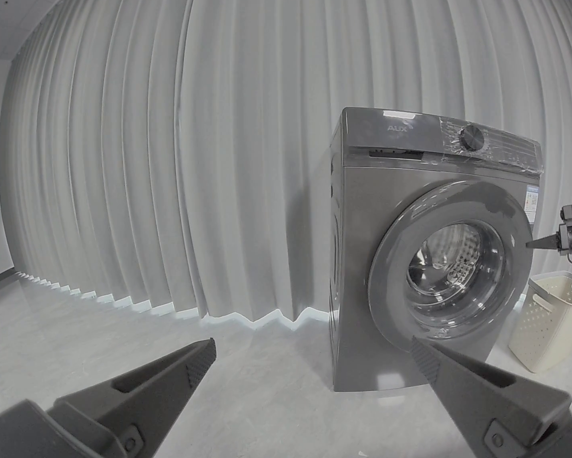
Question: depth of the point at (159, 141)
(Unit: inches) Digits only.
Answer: 33.6

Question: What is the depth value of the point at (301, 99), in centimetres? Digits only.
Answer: 80.4

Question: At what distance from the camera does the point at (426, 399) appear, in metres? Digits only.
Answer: 0.469

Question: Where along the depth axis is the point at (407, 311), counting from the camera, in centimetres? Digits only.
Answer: 45.2

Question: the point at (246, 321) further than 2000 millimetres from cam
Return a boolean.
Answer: False

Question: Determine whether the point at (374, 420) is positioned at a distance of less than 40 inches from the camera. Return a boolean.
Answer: True

